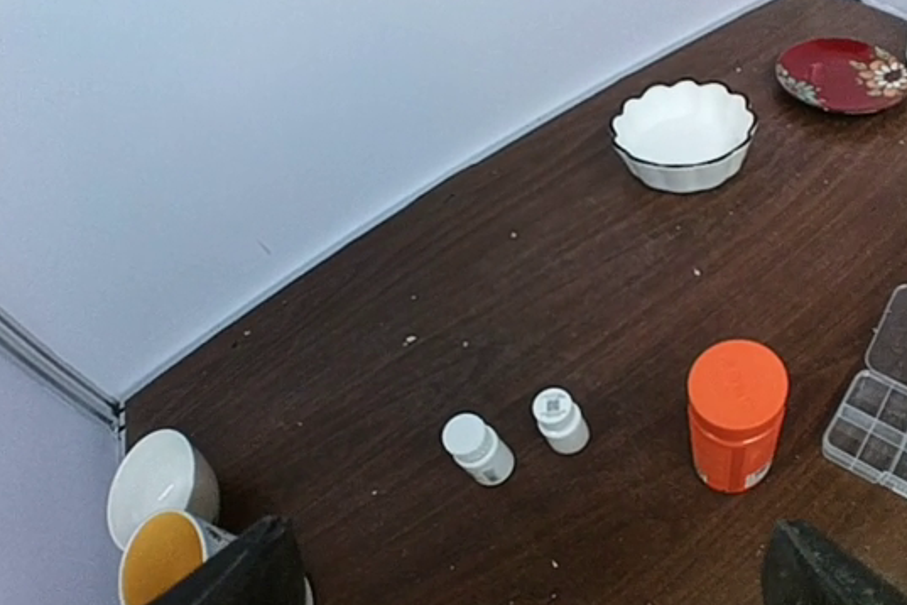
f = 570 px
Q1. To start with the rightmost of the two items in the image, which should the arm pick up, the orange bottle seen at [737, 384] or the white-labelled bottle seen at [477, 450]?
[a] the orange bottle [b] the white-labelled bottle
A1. a

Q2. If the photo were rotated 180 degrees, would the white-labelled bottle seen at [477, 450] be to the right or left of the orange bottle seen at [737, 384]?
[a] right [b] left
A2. a

